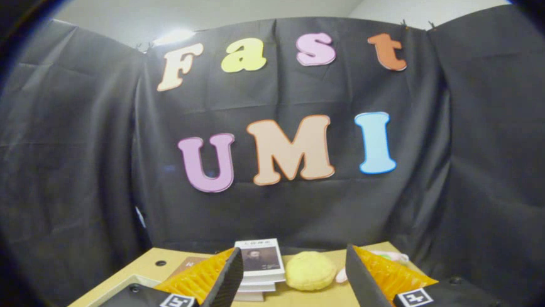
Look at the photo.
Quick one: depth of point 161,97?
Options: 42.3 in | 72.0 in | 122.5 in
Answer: 42.3 in
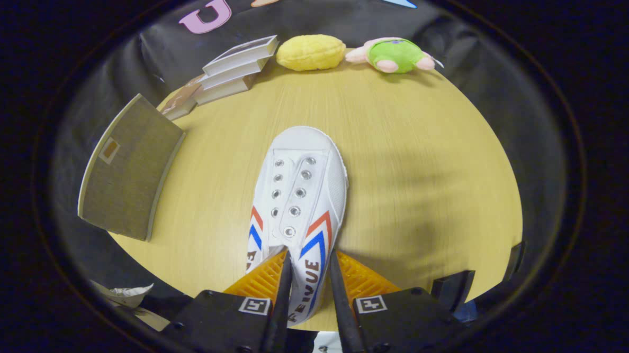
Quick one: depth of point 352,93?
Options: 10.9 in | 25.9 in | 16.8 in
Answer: 10.9 in
